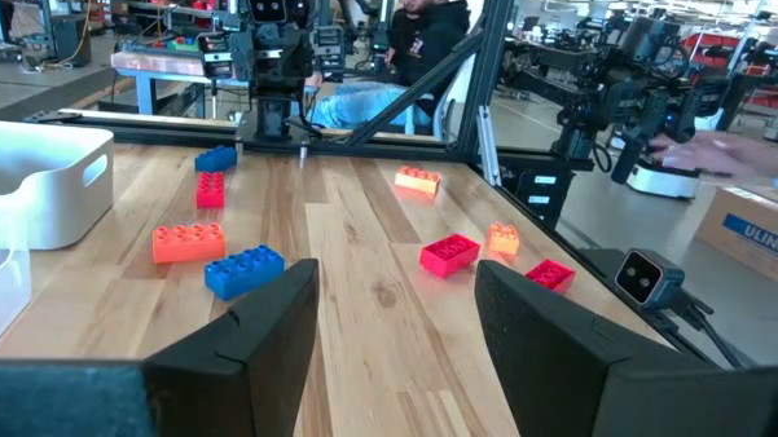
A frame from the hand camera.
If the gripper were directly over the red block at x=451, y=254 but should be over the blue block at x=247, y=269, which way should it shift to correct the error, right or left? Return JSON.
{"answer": "left"}
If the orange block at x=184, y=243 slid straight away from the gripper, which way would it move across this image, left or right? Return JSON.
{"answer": "left"}
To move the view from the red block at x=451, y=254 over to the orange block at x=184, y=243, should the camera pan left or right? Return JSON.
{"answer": "left"}
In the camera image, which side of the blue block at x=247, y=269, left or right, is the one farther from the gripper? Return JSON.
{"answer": "left"}
